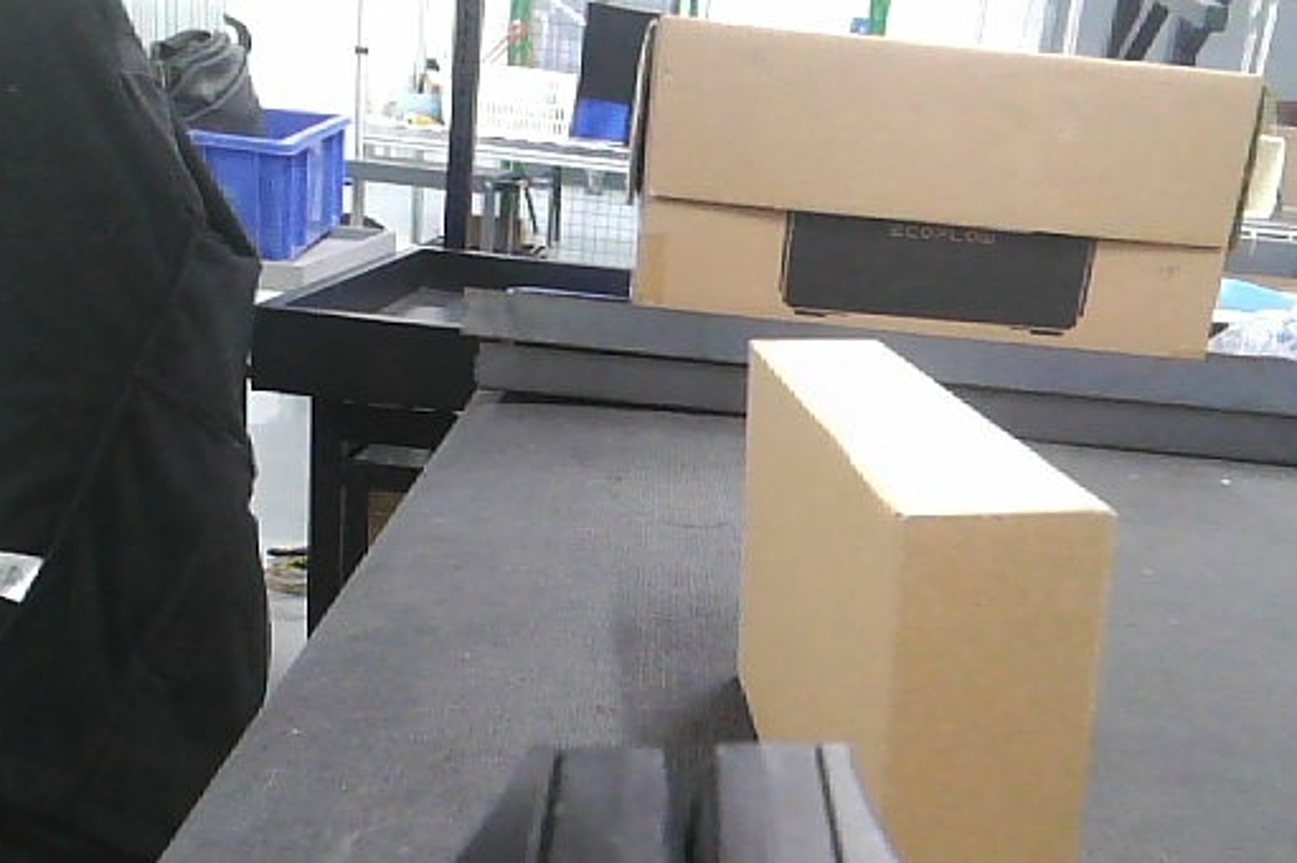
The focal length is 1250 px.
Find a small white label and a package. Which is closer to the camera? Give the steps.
Small white label: at (1, 574), depth ≈ 80.0 cm
Package: at (978, 194), depth ≈ 98.9 cm
Comparison: 80.0 < 98.9
Answer: small white label
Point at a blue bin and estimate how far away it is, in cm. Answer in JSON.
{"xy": [283, 176], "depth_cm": 167.3}
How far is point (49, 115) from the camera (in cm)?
84.5
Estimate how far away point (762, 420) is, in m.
0.464
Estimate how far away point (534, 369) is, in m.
1.011
